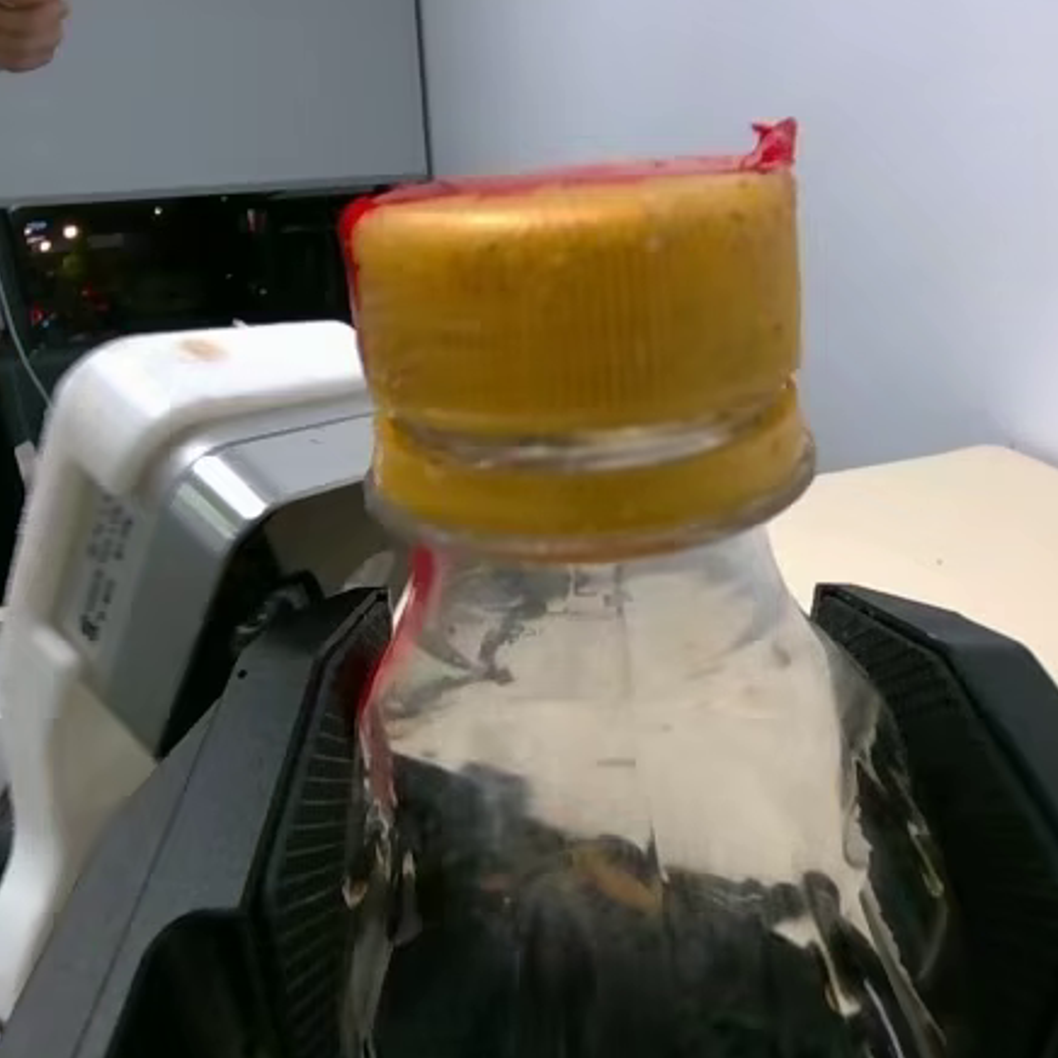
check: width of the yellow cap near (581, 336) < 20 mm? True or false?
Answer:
False.
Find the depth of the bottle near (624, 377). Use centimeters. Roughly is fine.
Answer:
Around 6 cm.
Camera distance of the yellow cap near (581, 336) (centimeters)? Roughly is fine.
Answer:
Around 6 cm.
